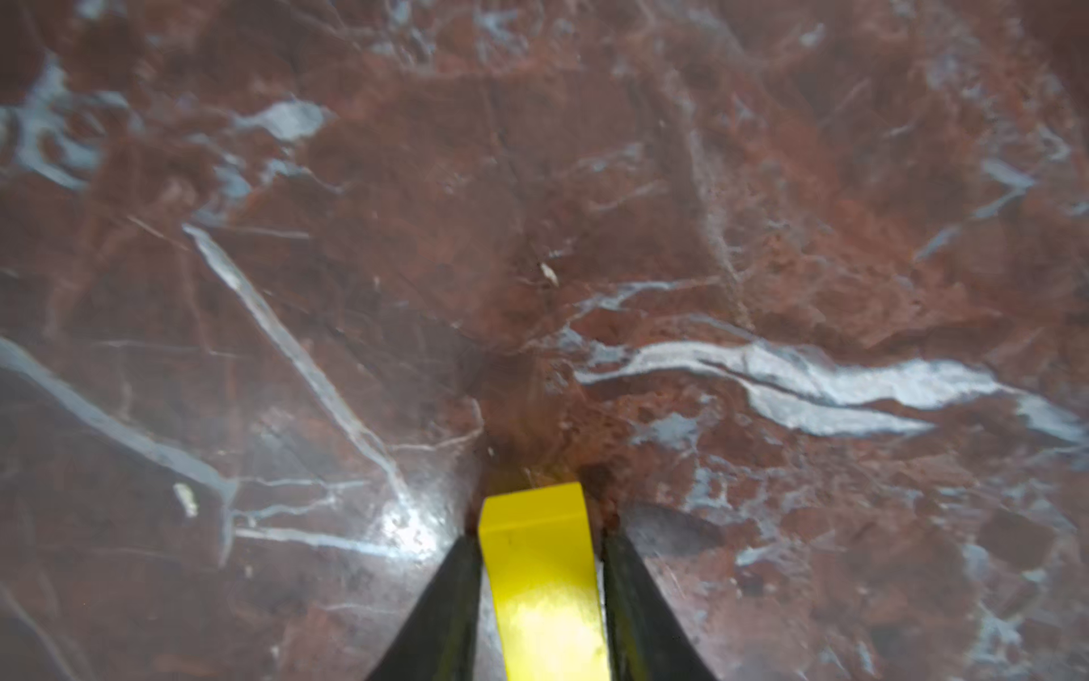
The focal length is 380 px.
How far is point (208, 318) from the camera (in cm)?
9.0
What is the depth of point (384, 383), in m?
0.092
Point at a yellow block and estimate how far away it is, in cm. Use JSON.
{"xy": [535, 526], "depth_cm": 8.4}
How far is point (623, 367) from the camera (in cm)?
9.1
